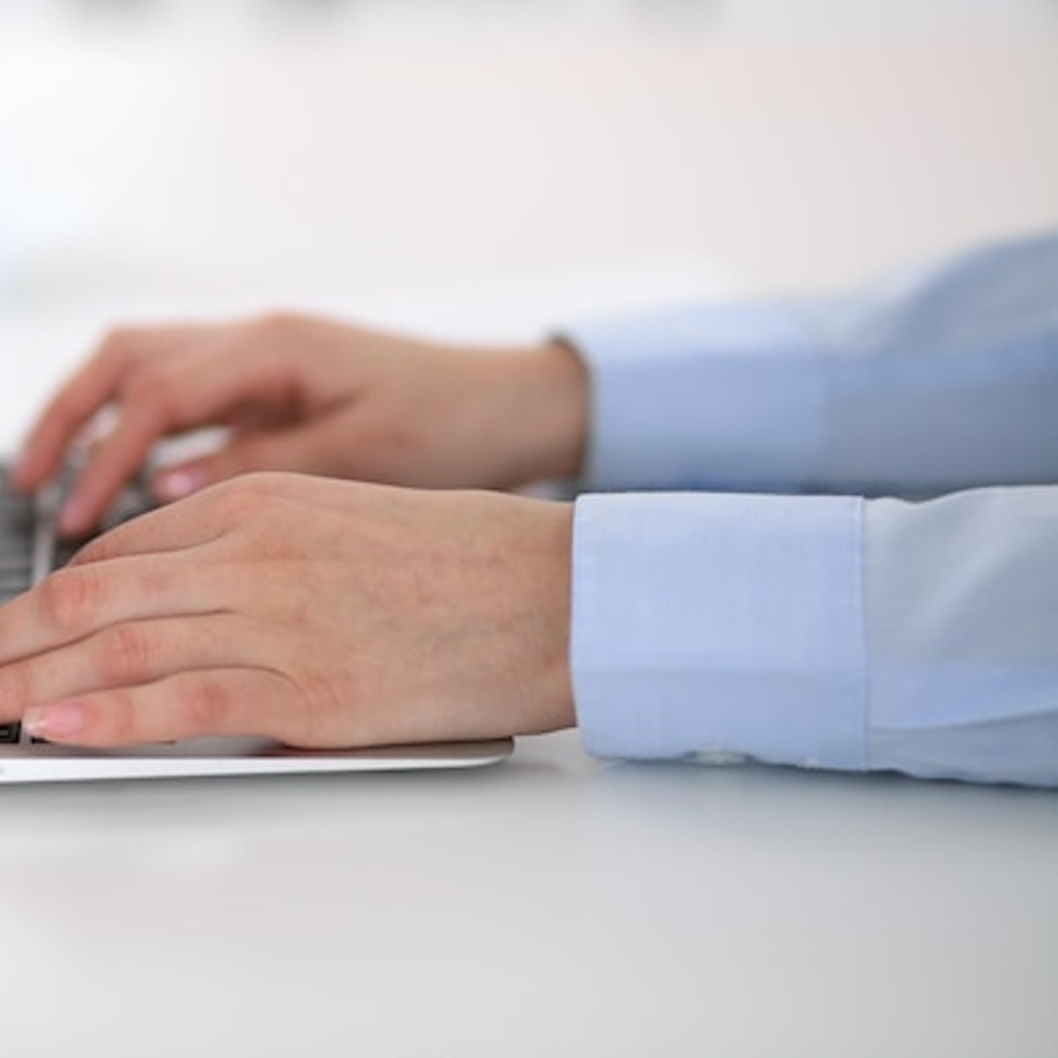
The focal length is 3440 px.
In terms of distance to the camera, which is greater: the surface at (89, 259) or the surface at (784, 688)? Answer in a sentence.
The surface at (89, 259) sits farther back.
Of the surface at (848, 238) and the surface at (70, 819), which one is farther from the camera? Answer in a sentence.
That's the surface at (848, 238).
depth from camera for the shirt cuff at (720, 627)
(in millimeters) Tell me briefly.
Somewhere near 815 millimetres.
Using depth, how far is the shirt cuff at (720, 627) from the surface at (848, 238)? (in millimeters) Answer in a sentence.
I get 540 millimetres.
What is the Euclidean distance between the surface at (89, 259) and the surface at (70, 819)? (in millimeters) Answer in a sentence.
I'd say 550 millimetres.
